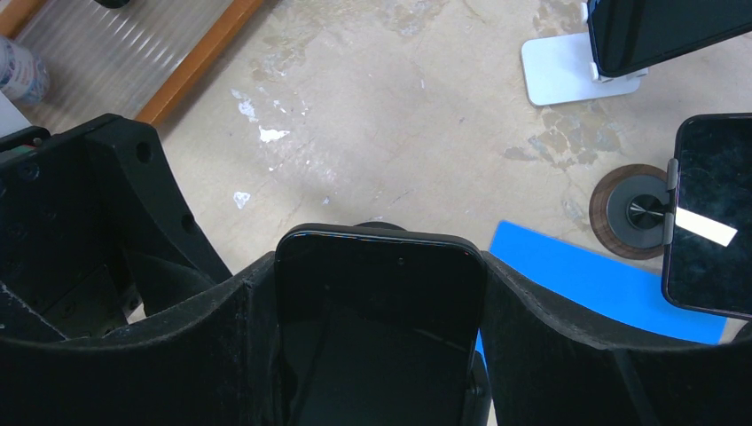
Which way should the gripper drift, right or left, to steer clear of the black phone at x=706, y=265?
Left
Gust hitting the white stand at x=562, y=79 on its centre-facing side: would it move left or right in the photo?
Right
